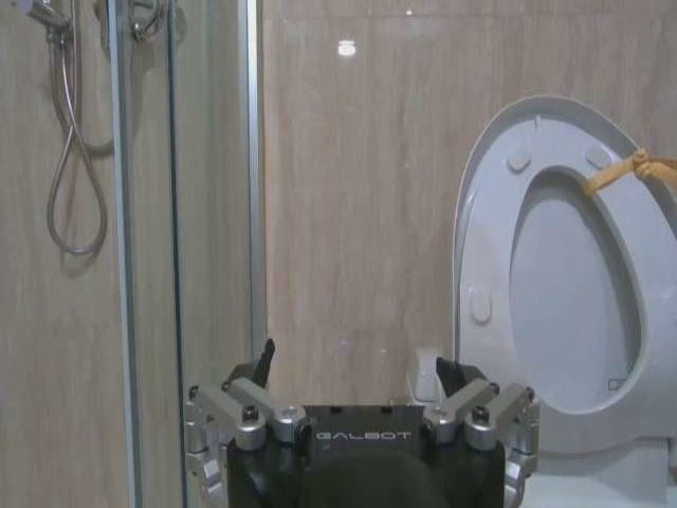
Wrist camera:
What's the depth to point column 404, row 135 in mm? Just the number. Answer: 795
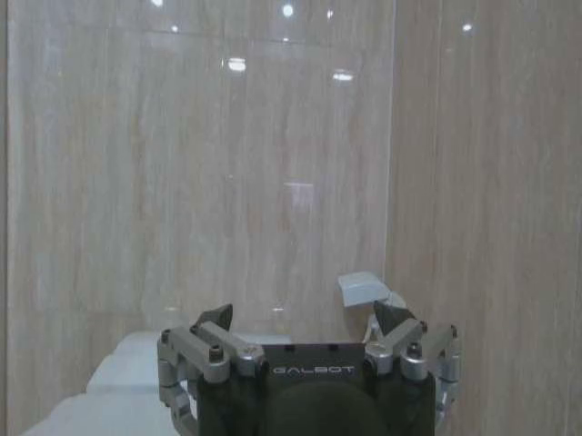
What's the depth to point column 443, row 161 in mm? Just the number. Answer: 567
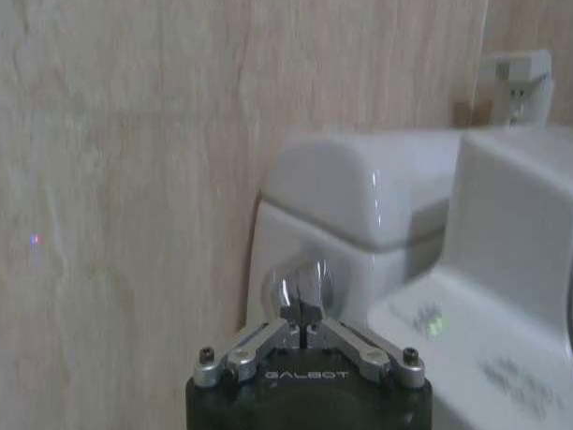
What's the depth to point column 53, row 362 in mm? Just the number. Answer: 242
